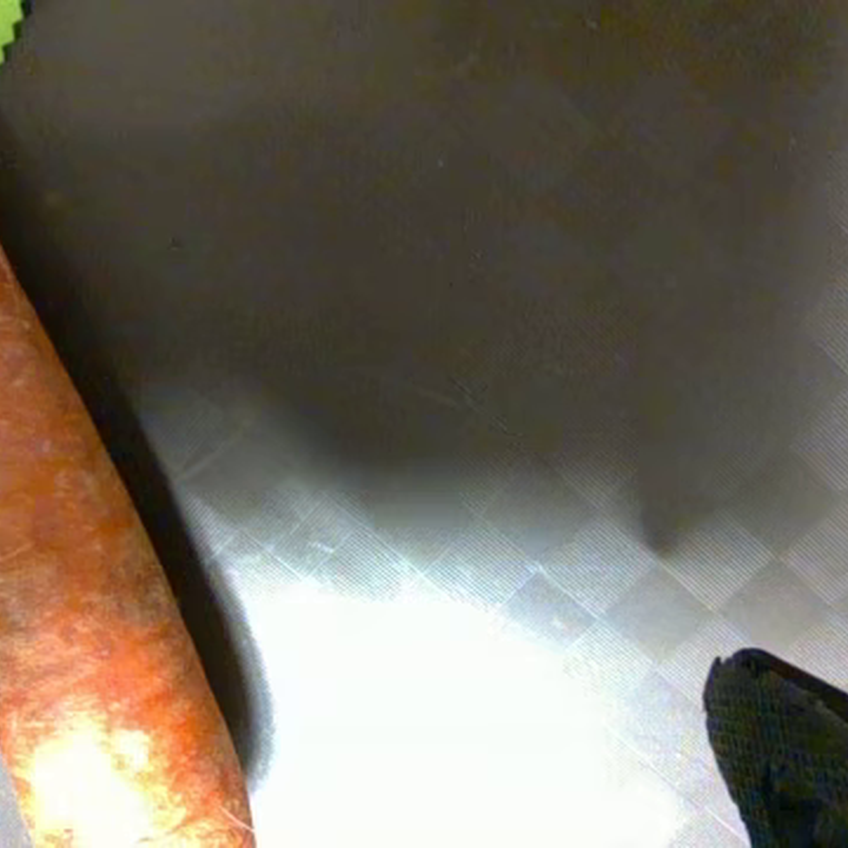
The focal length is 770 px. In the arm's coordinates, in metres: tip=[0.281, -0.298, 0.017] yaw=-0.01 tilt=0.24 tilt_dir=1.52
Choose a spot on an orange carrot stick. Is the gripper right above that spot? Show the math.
Orange carrot stick: at (114, 740)
Spot straight below the gripper: (335, 612)
Gap right in the picture ≈ -0.027 m
Gap up in the picture ≈ -0.004 m
Picture right, in the arm's axes = (cos(yaw), sin(yaw)) = (cos(-0.01), sin(-0.01)) = (1.000, -0.010)
Picture up, in the arm's axes = (-sin(yaw), cos(yaw)) = (0.010, 1.000)
Move = gap right * picture right + gap up * picture up = -0.027 * (1.000, -0.010) + (-0.004) * (0.010, 1.000) = (-0.027, -0.004) m
Goal = tip + move = (0.281, -0.298) + (-0.027, -0.004) = (0.254, -0.302) m
Length of the move = sqrt((-0.027)^2 + (-0.004)^2) = 0.027 m
Lined up (within 0.02 m)? 0.027 >= 0.02, so no
